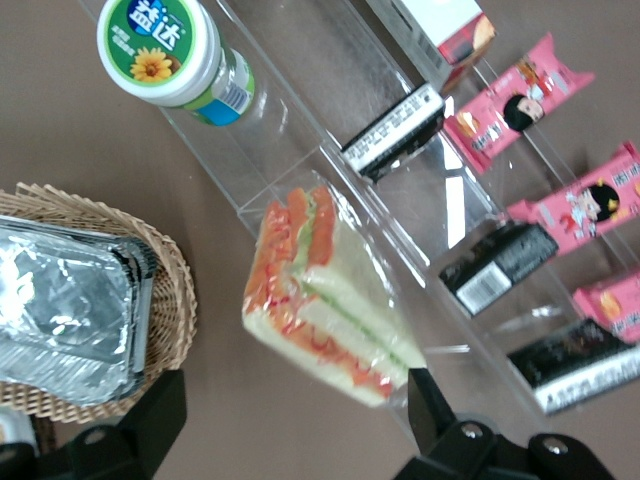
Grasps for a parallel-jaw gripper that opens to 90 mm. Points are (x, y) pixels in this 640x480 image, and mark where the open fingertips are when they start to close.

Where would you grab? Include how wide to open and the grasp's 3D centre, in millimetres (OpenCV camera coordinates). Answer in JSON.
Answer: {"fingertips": [[455, 229], [519, 298]], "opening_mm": 70, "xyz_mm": [121, 17, 285]}

